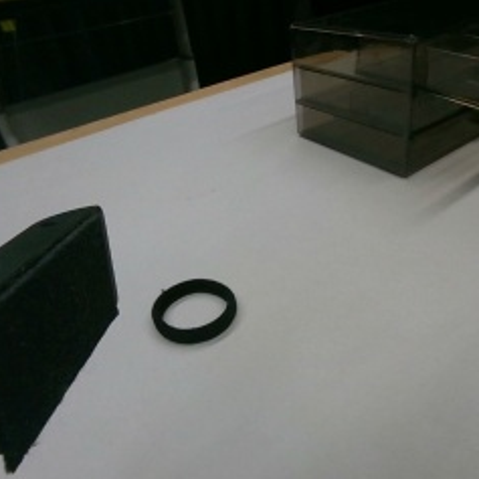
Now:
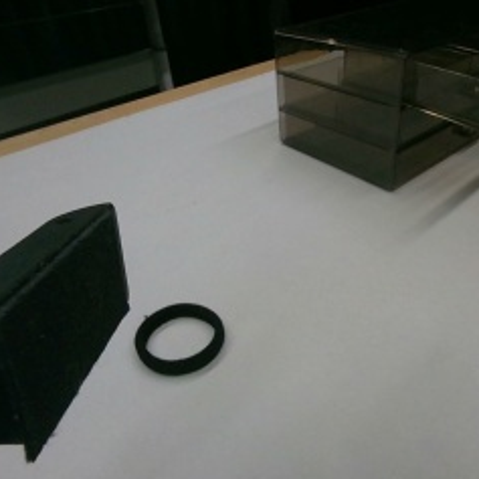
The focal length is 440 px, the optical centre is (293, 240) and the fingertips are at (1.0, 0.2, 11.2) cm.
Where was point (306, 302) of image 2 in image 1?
[317, 279]
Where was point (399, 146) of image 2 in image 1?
[411, 132]
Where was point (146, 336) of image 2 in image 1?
[162, 308]
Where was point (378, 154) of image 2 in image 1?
[392, 141]
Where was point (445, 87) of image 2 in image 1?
[457, 73]
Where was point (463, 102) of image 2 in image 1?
[476, 86]
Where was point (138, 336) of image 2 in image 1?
[155, 308]
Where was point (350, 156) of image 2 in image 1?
[365, 145]
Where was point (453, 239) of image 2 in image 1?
[466, 222]
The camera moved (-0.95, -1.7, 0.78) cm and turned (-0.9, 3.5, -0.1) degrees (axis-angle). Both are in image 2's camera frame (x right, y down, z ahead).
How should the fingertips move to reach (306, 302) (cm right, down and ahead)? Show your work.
Match in image 1: (317, 279)
Lens distortion: small
With the camera's turn undone = (317, 279) rotated by (0.9, -3.5, 0.1) degrees = (290, 272)
Parallax in y = 272 − 302 = -30 px
Pixels from centre = 272 − 240 = 32 px
Depth = (focal length × move down − pixels from centre × move ahead) / parallax = (440 × (-1.7) − 32 × 0.78) / (-30) = (-748 − 24.96) / (-30) = -772.96 / (-30) = 25.8 cm
Right of the camera = (x − centre x) × depth / focal length = (306 − 293) × 25.8 / 440 = 0.8 cm
Down from the camera = (y − centre y) × depth / focal length = (302 − 240) × 25.8 / 440 = 3.6 cm
From the fingertips = (right, down, depth) − fingertips = (0.8, 3.6, 25.8) − (1.0, 0.2, 11.2) = (-0.2, 3.4, 14.6) cm
Between the fingers? no
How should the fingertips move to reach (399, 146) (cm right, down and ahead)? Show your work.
Match in image 1: (411, 132)
Lens distortion: small
With the camera's turn undone = (411, 132) rotated by (0.9, -3.5, 0.1) degrees = (383, 126)
Parallax in y = 126 − 146 = -20 px
Pixels from centre = 126 − 240 = -114 px
Depth = (focal length × move down − pixels from centre × move ahead) / parallax = (440 × (-1.7) − (-114) × 0.78) / (-20) = (-748 − (-88.92)) / (-20) = -659.08 / (-20) = 33.0 cm
Right of the camera = (x − centre x) × depth / focal length = (399 − 293) × 33.0 / 440 = 8.0 cm
Down from the camera = (y − centre y) × depth / focal length = (146 − 240) × 33.0 / 440 = -7.0 cm
From the fingertips = (right, down, depth) − fingertips = (8.0, -7.0, 33.0) − (1.0, 0.2, 11.2) = (7.0, -7.2, 21.8) cm
Between the fingers? no
